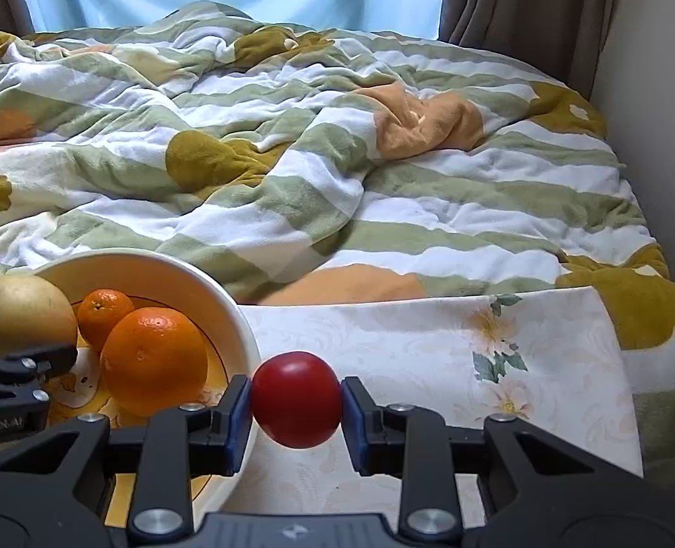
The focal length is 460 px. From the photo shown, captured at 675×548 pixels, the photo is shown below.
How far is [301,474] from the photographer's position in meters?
0.221

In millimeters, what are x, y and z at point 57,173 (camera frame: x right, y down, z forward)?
(-417, -155, 597)

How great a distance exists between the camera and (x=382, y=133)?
0.681 meters

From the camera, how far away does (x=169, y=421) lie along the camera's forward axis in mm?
88

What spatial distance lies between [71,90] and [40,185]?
0.785ft

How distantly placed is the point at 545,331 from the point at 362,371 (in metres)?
0.124

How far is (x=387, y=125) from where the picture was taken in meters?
0.693

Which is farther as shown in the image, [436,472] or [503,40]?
[503,40]

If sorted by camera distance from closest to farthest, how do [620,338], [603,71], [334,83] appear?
[620,338] → [334,83] → [603,71]

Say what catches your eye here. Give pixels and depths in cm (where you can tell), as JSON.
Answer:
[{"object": "rumpled striped flowered quilt", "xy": [223, 142]}, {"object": "red tomato", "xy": [296, 399], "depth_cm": 12.7}, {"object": "floral cloth", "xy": [504, 355], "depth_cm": 27.5}]

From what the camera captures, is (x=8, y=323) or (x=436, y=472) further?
(x=8, y=323)

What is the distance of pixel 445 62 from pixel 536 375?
0.876 metres

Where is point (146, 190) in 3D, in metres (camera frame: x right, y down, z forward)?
(-0.269, -0.120, 0.616)

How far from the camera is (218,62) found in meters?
0.881

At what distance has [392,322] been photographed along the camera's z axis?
29.9 cm

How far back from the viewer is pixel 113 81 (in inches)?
29.02

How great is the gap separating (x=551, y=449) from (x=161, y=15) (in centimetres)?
149.9

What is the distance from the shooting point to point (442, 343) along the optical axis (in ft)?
0.926
